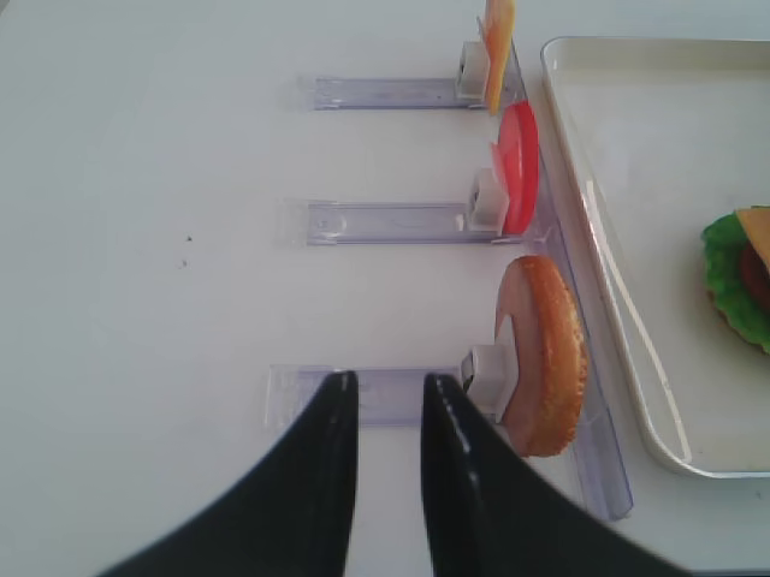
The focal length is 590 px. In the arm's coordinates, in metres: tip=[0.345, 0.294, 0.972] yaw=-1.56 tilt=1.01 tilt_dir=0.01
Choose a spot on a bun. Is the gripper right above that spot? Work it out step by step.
Bun: at (542, 415)
Where the gripper would land: (392, 565)
Gap right in the picture ≈ 0.059 m
Gap up in the picture ≈ 0.037 m
Picture right, in the arm's axes = (cos(yaw), sin(yaw)) = (cos(-1.56), sin(-1.56)) = (0.011, -1.000)
Picture up, in the arm's axes = (-sin(yaw), cos(yaw)) = (1.000, 0.011)
Move = gap right × picture right + gap up × picture up = 0.059 × (0.011, -1.000) + 0.037 × (1.000, 0.011) = (0.038, -0.059) m
New position = tip + move = (0.345, 0.294) + (0.038, -0.059) = (0.383, 0.235) m
Distance to move = √(0.038² + (-0.059)²) = 0.070 m
Lined up (within 0.02 m)? 0.070 ≥ 0.02, so no
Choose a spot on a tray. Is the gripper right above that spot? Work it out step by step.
Tray: at (664, 119)
Where the gripper would land: (392, 565)
Gap right in the picture ≈ 0.204 m
Gap up in the picture ≈ 0.288 m
Picture right, in the arm's axes = (cos(yaw), sin(yaw)) = (cos(-1.56), sin(-1.56)) = (0.011, -1.000)
Picture up, in the arm's axes = (-sin(yaw), cos(yaw)) = (1.000, 0.011)
Move = gap right × picture right + gap up × picture up = 0.204 × (0.011, -1.000) + 0.288 × (1.000, 0.011) = (0.290, -0.201) m
New position = tip + move = (0.345, 0.294) + (0.290, -0.201) = (0.635, 0.093) m
Distance to move = √(0.290² + (-0.201)²) = 0.353 m
Lined up (within 0.02 m)? 0.353 ≥ 0.02, so no
